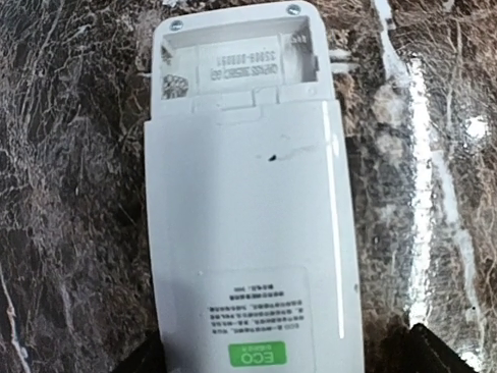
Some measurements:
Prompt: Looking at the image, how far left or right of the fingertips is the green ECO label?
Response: 1.1 centimetres left.

